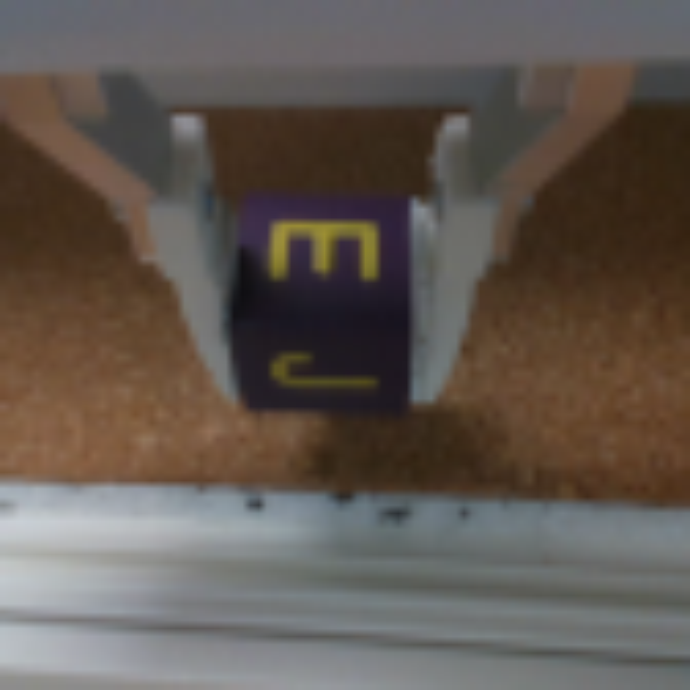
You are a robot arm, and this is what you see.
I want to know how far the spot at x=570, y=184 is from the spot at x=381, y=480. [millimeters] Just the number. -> 194
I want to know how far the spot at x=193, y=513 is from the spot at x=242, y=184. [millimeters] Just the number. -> 189
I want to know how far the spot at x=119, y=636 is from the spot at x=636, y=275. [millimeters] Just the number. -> 194
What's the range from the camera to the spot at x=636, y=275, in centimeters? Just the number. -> 28.4
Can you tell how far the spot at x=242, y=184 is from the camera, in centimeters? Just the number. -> 36.1
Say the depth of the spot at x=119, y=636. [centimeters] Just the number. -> 17.8
